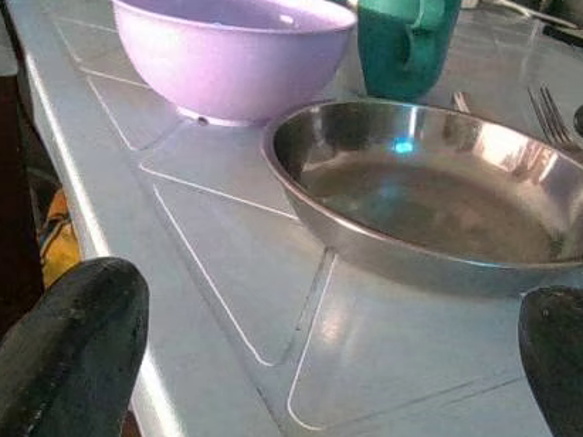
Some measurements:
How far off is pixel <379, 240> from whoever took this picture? About 199 millimetres.
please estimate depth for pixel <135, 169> 286 millimetres.
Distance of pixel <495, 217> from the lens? Maybe 288 millimetres.
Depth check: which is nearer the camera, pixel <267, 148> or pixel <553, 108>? Closer: pixel <267, 148>
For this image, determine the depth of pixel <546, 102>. The camera is 410 millimetres from pixel <546, 102>.
